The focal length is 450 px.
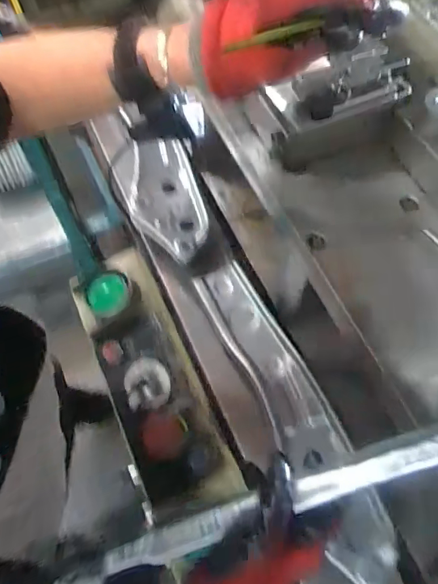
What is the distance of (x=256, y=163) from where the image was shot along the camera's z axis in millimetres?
556

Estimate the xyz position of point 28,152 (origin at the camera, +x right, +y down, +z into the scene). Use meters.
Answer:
(-0.538, -0.395, 1.268)

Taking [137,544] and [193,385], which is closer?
[137,544]

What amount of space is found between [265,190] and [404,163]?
0.534 ft

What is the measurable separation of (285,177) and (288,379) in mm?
257

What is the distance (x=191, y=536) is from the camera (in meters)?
0.370

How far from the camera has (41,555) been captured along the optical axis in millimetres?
320

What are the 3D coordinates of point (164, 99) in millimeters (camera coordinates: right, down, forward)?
(-49, -172, 401)

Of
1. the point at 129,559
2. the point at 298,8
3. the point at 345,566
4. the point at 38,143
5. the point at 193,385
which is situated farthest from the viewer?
the point at 38,143

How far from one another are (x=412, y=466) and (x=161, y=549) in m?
0.210

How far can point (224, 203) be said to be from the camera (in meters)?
0.714

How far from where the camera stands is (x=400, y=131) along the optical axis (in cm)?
51.7

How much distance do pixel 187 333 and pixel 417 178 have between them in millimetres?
396

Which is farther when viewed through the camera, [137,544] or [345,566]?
[345,566]

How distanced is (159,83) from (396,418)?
0.373 meters

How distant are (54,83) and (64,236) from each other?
908mm

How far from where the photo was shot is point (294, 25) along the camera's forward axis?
29.7cm

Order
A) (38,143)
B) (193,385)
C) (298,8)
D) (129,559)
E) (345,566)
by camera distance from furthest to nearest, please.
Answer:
(38,143) → (193,385) → (345,566) → (129,559) → (298,8)

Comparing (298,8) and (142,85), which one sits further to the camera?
(142,85)

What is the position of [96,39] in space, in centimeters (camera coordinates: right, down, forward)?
(-10.3, -21.3, 38.0)

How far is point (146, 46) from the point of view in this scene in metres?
0.359

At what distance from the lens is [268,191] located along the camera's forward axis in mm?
551

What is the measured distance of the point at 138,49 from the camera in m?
0.361
